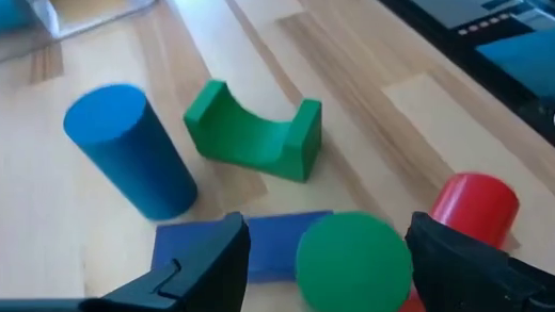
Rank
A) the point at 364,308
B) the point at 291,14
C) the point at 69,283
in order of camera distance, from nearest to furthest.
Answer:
1. the point at 364,308
2. the point at 69,283
3. the point at 291,14

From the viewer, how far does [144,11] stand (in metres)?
0.285

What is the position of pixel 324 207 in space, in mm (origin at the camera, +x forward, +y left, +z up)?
(160, -22, -24)

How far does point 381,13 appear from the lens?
25.2 cm

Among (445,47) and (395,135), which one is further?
(445,47)

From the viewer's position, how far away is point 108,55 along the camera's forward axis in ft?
0.828

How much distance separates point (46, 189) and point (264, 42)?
0.159 metres

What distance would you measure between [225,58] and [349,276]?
7.45 inches

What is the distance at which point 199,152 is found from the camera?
18.5 cm

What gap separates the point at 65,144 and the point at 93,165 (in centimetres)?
2.8

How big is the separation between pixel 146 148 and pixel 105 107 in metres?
0.020

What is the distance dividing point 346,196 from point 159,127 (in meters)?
0.088

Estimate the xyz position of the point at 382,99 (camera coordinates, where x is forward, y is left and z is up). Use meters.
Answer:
(0.199, -0.061, 0.033)

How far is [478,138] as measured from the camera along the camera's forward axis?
0.574 ft

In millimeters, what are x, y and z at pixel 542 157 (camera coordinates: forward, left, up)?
(164, -132, 0)

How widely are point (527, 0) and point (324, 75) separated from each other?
6.528ft

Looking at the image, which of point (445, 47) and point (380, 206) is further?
point (445, 47)

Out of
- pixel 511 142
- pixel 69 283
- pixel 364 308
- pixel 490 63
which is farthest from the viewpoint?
pixel 490 63

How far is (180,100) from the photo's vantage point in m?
0.216

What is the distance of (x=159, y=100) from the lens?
218 mm

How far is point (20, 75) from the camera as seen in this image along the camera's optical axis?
0.248 metres

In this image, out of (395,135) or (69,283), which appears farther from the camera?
(395,135)

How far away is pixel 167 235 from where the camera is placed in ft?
0.473
